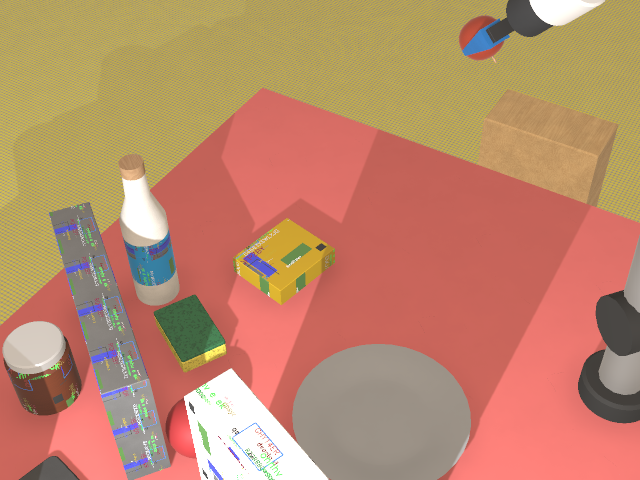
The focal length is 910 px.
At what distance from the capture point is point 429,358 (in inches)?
45.57

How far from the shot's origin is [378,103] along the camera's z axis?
313.7 cm

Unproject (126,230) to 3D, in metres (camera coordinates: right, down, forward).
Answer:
(-0.245, -0.012, 1.159)

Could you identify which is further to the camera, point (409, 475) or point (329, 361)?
point (329, 361)

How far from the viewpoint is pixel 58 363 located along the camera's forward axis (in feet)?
3.55

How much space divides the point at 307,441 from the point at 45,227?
186.0 centimetres

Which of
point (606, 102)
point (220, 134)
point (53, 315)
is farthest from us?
point (606, 102)

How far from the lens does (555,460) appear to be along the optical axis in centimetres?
107.1

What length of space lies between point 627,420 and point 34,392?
2.326 feet

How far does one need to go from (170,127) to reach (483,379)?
83.00 inches

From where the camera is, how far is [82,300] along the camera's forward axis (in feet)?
3.38

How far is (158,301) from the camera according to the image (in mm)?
1247

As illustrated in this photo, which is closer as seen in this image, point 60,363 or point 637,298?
point 637,298

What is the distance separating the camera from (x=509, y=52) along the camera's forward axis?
3341mm

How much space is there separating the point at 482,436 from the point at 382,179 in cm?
47.8

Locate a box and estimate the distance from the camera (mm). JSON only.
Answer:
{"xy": [284, 260], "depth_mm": 1267}

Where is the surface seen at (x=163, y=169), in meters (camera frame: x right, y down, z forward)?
(-0.498, -0.224, 2.911)

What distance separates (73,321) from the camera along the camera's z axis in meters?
1.24

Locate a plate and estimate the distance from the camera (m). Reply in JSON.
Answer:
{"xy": [381, 415], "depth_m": 1.115}
